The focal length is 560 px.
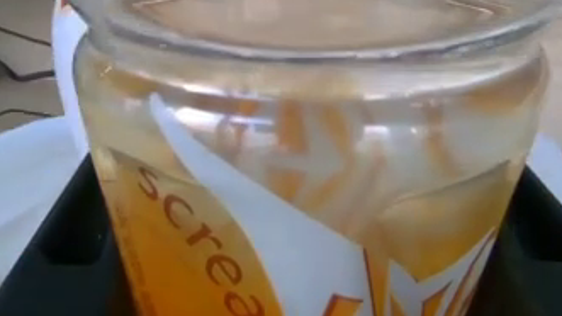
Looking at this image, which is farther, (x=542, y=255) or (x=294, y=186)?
(x=542, y=255)

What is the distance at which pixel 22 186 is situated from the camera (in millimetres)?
247

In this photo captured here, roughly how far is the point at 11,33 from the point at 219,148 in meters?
0.63

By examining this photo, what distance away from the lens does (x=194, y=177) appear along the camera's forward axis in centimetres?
6.9

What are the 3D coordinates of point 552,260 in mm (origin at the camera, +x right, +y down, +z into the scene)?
(41, 15, 87)

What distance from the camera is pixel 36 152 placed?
243mm

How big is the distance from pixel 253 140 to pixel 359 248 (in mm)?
20

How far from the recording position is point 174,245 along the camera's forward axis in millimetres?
76

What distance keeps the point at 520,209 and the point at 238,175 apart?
0.05 meters

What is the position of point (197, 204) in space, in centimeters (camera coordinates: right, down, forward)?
(-1.1, 0.6, 7.1)

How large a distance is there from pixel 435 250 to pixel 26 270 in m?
0.06

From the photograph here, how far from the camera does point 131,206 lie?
0.248 ft

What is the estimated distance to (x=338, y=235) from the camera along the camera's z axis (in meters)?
0.07

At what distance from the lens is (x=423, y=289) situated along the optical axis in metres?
0.08

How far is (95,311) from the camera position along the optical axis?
0.07 meters

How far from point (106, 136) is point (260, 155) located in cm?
2.2

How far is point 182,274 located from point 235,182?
1.8 cm

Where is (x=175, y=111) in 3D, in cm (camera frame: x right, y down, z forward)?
(-1.3, -0.6, 6.8)

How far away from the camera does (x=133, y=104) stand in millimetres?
69
